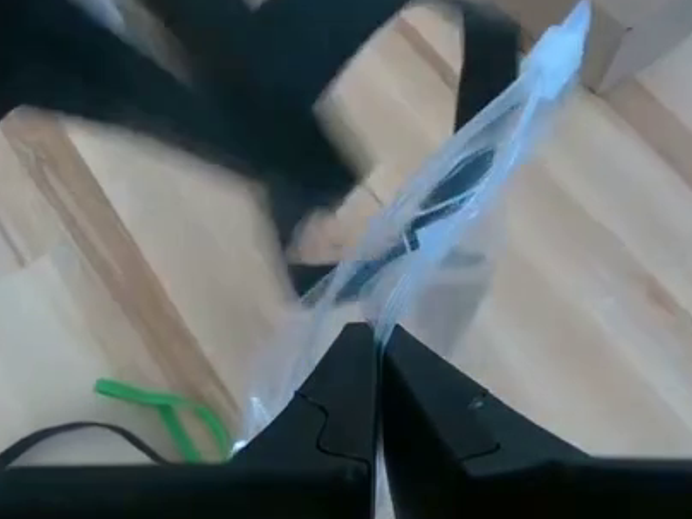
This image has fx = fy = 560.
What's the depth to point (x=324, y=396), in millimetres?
approx. 73 mm

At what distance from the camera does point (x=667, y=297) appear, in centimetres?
approx. 30.2 cm

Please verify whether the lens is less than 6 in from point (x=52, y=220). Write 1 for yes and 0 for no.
0

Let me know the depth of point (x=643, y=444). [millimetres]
approx. 276 mm

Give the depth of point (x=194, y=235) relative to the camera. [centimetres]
approx. 30.8 cm

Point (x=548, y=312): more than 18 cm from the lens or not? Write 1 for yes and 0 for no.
1

